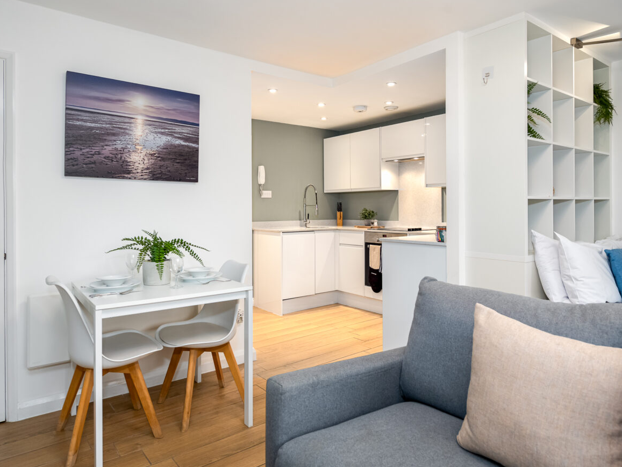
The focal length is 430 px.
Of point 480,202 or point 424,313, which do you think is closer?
point 424,313

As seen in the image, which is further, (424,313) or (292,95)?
(292,95)

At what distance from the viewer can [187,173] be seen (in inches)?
125

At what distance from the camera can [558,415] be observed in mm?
1060

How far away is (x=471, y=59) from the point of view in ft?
10.0

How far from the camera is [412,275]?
3.43 m

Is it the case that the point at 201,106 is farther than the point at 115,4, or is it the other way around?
the point at 201,106

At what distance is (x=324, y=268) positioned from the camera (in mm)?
5359

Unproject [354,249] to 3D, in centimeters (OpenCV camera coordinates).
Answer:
(54, 20, 524)

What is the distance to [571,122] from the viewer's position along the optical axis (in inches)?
126

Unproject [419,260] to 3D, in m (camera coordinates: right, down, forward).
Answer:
(0.86, 0.21, 3.39)

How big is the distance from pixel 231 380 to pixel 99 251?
132 centimetres

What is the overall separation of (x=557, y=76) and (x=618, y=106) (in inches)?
37.0

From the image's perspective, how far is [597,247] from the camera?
2860 millimetres

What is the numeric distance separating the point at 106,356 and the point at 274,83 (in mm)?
2779

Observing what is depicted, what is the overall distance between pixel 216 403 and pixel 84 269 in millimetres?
1231

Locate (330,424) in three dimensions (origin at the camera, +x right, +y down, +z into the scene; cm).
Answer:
(7, 66, 149)

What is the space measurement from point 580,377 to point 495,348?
0.73ft

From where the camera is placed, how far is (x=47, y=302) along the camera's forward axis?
264 cm

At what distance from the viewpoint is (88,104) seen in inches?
108

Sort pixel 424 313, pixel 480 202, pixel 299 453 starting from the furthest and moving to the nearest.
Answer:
pixel 480 202
pixel 424 313
pixel 299 453

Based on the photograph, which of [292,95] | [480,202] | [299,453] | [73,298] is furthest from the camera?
[292,95]

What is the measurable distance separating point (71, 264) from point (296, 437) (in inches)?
81.7
